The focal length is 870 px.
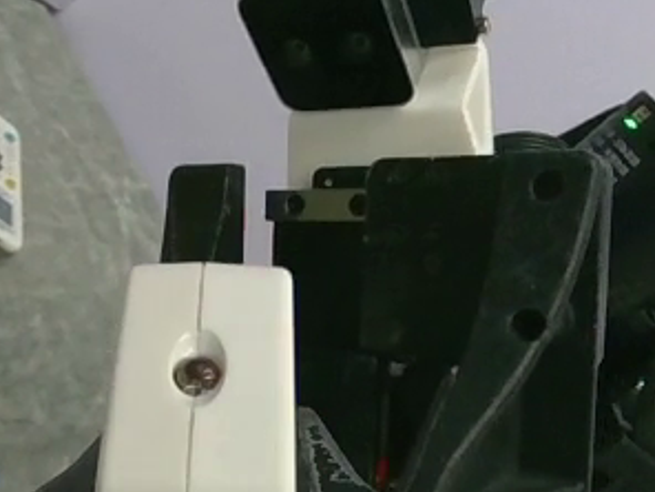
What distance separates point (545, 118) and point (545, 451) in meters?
0.640

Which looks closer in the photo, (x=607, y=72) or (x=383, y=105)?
(x=383, y=105)

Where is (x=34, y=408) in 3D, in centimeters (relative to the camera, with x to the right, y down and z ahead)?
(-17.3, 9.6, 49.3)

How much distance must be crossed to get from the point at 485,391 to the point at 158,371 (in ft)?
0.338

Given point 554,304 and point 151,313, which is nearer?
point 151,313

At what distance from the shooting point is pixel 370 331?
0.226 metres

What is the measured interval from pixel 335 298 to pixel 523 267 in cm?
6.8

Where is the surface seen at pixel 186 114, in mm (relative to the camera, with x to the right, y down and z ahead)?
(-144, -133, 890)

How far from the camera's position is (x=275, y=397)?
0.087m

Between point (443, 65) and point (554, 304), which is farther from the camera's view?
point (443, 65)

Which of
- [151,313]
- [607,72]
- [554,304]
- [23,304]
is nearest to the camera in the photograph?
[151,313]

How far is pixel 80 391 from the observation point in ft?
1.792

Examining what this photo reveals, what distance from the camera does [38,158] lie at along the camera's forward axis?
0.682 meters

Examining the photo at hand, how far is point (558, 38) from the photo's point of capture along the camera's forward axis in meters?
0.800

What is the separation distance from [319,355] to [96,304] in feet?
1.406

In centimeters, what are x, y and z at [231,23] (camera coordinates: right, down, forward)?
(-9.7, -22.0, 88.0)

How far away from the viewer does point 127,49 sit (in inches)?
35.77

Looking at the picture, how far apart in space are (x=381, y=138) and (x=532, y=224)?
0.210ft

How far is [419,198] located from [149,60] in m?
0.734

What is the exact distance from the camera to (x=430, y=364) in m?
0.223

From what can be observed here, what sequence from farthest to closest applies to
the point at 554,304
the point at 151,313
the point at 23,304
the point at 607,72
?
the point at 607,72
the point at 23,304
the point at 554,304
the point at 151,313

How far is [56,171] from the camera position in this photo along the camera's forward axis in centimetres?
69.4

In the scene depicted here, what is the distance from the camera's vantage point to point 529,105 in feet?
2.642
